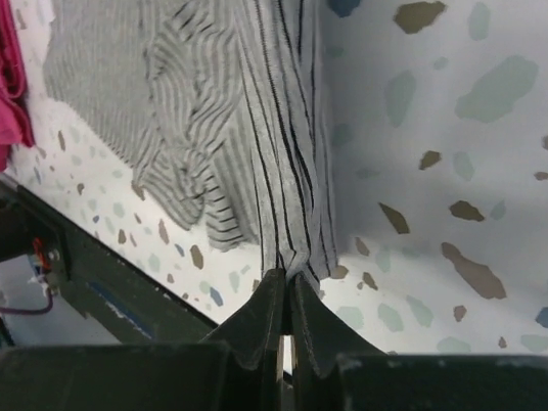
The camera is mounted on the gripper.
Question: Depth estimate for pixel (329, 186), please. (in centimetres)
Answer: 18.1

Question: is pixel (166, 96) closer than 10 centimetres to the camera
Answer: no

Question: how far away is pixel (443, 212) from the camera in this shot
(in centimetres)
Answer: 16.2

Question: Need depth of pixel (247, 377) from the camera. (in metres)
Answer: 0.043

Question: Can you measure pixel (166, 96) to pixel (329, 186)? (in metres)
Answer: 0.133

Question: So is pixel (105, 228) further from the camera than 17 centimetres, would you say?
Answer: yes

